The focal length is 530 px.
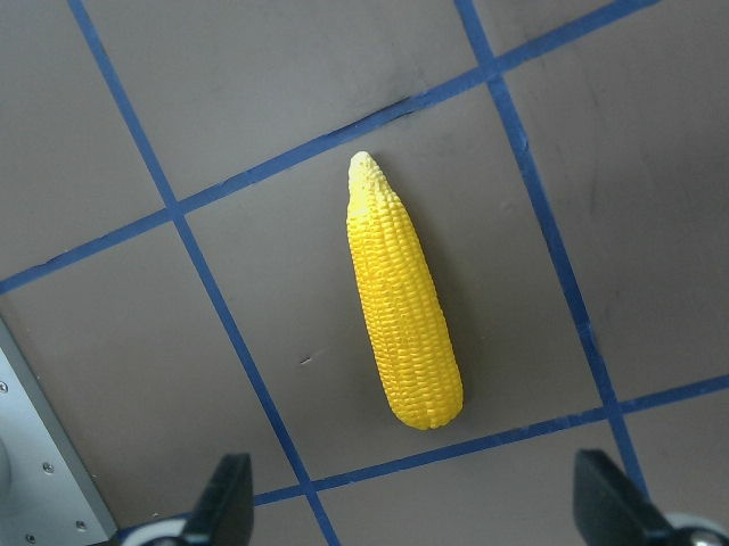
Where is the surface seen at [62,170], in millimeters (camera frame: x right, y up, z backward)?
(-228, 76, -390)

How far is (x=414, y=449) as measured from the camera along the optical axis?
1.299 ft

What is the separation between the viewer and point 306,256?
373 millimetres

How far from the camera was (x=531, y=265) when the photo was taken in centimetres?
34.6

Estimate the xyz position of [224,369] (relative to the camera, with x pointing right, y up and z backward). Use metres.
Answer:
(-0.112, -0.075, -0.408)

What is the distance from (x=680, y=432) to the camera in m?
0.35

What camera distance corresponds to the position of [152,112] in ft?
1.20

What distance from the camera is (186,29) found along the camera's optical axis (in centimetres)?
34.7

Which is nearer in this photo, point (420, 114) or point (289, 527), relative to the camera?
point (420, 114)

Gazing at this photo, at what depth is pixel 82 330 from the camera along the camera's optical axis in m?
0.42

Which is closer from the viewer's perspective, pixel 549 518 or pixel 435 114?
pixel 435 114

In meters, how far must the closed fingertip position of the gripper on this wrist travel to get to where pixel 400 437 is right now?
0.24

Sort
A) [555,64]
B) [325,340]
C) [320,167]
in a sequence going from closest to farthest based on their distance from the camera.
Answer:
[555,64] → [320,167] → [325,340]

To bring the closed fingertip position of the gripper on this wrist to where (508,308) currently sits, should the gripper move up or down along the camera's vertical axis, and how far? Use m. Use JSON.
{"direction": "up", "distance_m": 0.034}

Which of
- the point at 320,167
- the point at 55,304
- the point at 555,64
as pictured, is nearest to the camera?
the point at 555,64

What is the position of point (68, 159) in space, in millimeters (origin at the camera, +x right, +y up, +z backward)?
(-221, 83, -387)

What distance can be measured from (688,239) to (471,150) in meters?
0.14

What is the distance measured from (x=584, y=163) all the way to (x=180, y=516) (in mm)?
425

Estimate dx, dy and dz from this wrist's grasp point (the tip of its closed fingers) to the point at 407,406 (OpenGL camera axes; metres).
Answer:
(0.012, -0.028, -0.177)

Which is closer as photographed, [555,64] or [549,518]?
[555,64]

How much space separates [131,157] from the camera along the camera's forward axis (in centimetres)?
37.7

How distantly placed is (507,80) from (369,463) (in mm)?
290

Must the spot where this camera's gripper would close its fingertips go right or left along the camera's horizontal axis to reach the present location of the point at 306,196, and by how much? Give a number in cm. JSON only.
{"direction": "left", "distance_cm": 5.5}

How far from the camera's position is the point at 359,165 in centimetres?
32.3

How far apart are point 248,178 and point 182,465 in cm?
24.9

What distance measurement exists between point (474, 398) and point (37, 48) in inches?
15.62

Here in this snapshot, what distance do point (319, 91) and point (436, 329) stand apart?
0.17 meters
